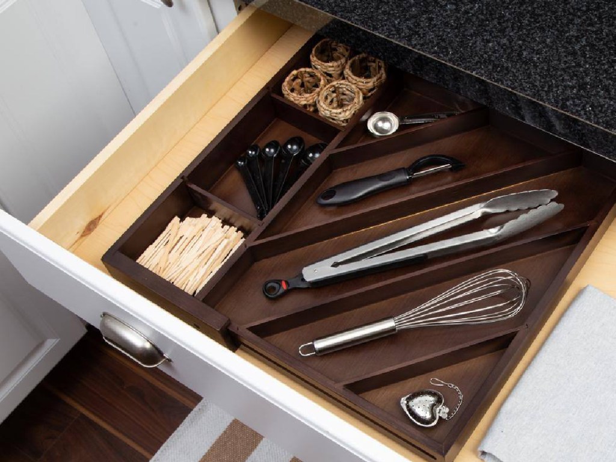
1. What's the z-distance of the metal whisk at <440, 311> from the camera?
~121.9 centimeters
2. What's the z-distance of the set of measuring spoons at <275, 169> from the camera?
~134.5 centimeters
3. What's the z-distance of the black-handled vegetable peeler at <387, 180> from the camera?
~129.0 centimeters
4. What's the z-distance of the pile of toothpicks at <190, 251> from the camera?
~128.1 centimeters
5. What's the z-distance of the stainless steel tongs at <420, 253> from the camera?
~122.0 centimeters
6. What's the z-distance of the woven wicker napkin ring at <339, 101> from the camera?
~136.8 centimeters
